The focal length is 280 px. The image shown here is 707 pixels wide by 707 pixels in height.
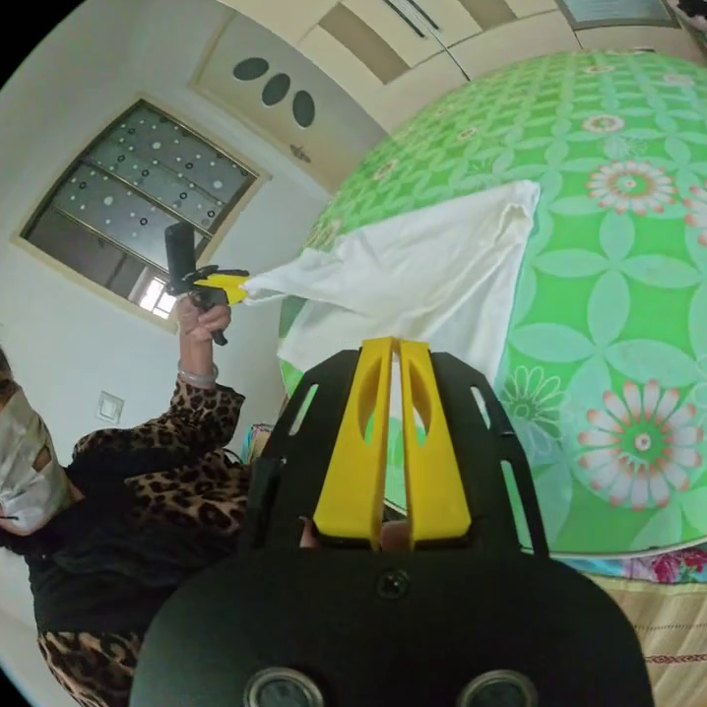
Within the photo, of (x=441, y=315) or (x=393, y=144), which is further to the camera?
(x=393, y=144)

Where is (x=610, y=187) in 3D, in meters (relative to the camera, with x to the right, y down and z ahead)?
(0.218, -0.159, 0.151)

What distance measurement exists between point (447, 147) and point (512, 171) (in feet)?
0.68

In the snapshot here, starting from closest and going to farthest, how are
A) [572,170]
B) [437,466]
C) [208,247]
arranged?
1. [437,466]
2. [572,170]
3. [208,247]

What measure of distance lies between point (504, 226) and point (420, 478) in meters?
0.25

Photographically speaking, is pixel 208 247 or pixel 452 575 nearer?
pixel 452 575

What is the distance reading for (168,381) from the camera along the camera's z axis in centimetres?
149.5

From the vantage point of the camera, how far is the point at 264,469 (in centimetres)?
7.4

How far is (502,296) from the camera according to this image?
0.20 metres

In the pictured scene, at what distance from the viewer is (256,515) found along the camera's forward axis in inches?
2.45

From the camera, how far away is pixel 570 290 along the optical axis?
15.6cm

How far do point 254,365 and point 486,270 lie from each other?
178.9cm

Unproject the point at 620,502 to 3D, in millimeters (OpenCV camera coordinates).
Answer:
(138, 77, 85)

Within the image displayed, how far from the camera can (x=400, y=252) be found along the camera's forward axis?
1.097 ft

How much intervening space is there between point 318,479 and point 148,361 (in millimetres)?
1830

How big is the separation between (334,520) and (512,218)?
11.10 inches

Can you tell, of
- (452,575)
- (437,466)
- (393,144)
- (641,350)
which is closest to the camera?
(452,575)

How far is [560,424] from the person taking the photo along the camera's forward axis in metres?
0.13

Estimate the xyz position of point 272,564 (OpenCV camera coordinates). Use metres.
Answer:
(-0.019, 0.043, 0.046)

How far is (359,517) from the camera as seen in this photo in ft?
0.19

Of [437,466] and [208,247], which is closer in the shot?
[437,466]

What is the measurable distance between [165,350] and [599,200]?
1898mm

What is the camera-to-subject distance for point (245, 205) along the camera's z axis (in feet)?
5.86
